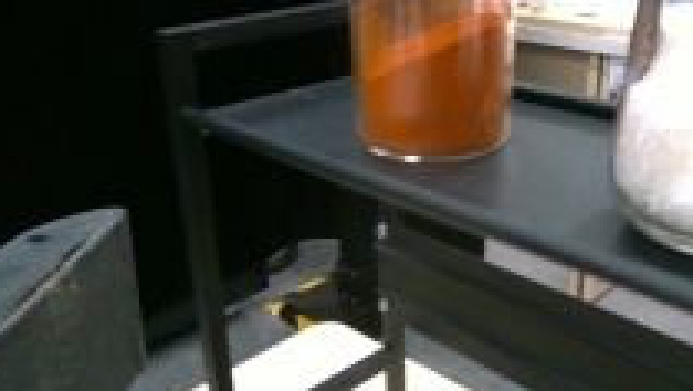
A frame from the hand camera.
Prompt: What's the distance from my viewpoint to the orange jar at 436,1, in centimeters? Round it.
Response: About 23 cm

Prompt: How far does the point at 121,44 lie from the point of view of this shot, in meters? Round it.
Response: About 1.36 m

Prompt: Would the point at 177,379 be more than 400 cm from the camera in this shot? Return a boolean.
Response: False

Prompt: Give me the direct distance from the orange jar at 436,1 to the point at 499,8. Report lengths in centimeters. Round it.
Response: About 2 cm

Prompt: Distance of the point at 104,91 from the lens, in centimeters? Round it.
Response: About 136 cm

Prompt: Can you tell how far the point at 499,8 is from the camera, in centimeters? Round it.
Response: About 24 cm

